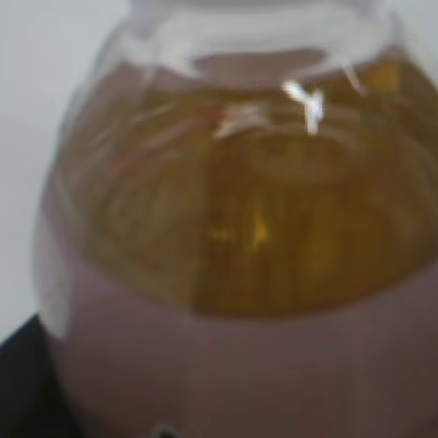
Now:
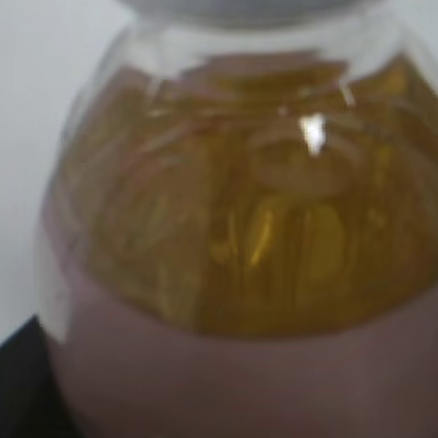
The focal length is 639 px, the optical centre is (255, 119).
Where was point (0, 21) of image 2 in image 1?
out of view
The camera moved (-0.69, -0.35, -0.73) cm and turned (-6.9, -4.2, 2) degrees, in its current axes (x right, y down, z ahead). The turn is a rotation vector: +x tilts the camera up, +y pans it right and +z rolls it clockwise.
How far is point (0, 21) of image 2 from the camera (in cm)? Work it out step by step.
In image 1: out of view, so can't triangulate
Estimated depth ~ 46.0 cm
